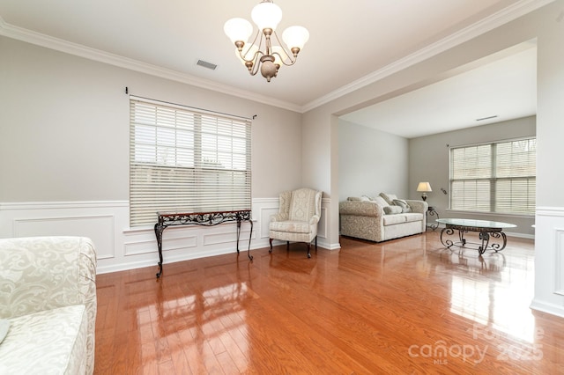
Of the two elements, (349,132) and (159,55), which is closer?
(159,55)

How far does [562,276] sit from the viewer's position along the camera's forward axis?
199 cm

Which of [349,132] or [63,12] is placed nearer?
[63,12]

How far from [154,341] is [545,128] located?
11.9 ft

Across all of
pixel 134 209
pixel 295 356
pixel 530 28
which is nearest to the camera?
pixel 295 356

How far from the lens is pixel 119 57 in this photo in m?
3.02

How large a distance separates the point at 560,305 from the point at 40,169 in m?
5.28

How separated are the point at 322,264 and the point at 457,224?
104 inches

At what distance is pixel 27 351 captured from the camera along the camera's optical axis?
2.79ft

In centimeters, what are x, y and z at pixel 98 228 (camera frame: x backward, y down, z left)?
(-294, 52, 232)

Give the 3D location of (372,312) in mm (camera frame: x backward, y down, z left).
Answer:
(-2059, 1101, -797)

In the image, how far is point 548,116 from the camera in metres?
2.05

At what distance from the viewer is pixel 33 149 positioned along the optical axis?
261cm

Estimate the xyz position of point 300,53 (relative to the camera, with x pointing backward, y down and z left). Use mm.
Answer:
(-2918, -1681, -237)

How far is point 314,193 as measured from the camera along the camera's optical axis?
4.29m

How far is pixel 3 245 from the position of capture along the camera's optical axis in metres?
1.20

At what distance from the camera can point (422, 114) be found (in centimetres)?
527

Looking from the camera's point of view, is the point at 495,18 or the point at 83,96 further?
the point at 83,96

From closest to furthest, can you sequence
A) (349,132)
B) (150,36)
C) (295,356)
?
(295,356) → (150,36) → (349,132)

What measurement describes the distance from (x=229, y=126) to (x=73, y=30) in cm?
210

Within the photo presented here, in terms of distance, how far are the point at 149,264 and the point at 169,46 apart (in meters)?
2.86

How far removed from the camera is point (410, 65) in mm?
3002

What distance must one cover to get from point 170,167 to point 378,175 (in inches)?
217
